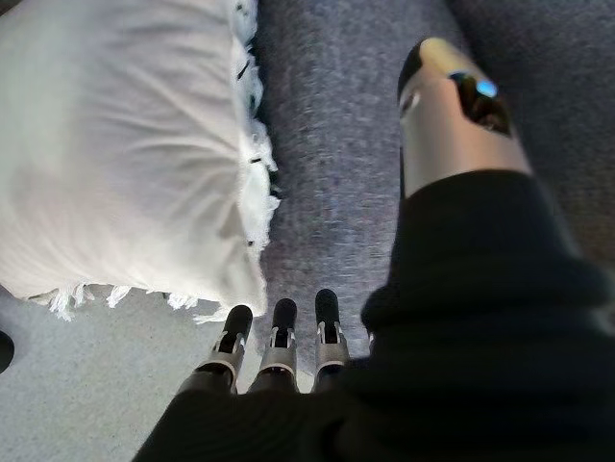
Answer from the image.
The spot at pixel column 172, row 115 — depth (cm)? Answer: Approximately 20.4 centimeters
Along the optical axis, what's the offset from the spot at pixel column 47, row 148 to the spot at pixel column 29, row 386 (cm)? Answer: Approximately 16.3 centimeters
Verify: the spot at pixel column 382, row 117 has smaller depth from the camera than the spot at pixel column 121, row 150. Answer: No
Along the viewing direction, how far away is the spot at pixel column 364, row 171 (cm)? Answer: Approximately 25.4 centimeters
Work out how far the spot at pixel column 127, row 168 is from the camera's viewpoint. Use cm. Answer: Approximately 19.5 centimeters
